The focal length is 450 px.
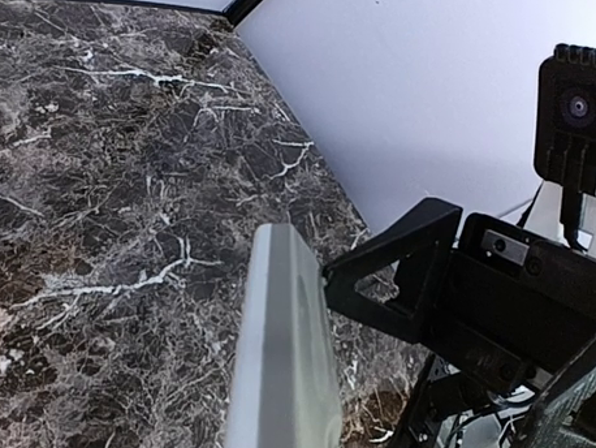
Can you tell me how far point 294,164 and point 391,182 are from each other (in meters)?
0.212

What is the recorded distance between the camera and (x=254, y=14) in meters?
0.834

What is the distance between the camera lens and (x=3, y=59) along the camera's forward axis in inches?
14.29

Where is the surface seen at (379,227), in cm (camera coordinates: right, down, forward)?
(15.4, 0.6, 83.6)

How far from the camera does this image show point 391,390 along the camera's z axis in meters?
0.585

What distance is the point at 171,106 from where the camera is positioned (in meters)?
0.528

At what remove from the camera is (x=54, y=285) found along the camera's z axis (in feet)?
1.028

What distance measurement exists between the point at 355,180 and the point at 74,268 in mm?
590

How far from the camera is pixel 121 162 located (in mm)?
429

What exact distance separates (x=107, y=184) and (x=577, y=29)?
71.3cm

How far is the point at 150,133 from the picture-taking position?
479 millimetres

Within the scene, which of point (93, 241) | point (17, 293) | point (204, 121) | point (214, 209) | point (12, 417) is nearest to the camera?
point (12, 417)

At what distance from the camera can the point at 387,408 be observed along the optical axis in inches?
21.94

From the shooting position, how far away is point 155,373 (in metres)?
0.346

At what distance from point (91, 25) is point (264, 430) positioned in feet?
1.857

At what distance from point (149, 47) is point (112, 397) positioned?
17.80 inches

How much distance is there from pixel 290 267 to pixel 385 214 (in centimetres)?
72.6

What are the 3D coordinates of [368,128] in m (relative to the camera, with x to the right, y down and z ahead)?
(0.129, -0.174, 0.795)

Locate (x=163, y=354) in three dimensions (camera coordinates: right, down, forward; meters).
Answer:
(-0.115, 0.112, 0.360)

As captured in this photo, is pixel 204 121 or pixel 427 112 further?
pixel 427 112

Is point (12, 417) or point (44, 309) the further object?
point (44, 309)

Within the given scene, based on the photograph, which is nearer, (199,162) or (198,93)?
(199,162)

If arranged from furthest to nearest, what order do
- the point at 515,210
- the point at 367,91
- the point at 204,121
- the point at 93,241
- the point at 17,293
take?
1. the point at 367,91
2. the point at 515,210
3. the point at 204,121
4. the point at 93,241
5. the point at 17,293
